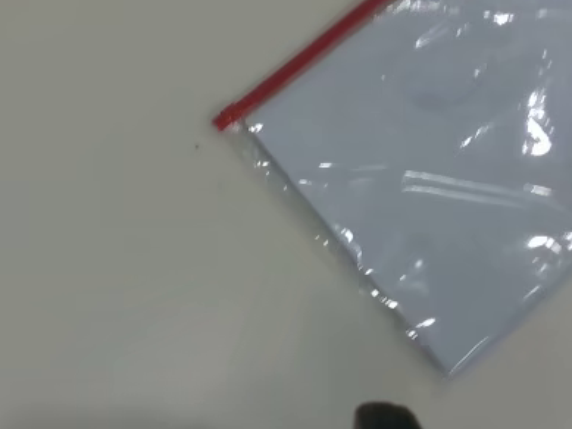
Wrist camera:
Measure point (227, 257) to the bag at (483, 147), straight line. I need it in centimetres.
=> 19.2 centimetres
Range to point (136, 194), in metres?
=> 0.592 metres
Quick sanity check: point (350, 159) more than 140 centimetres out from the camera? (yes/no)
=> No
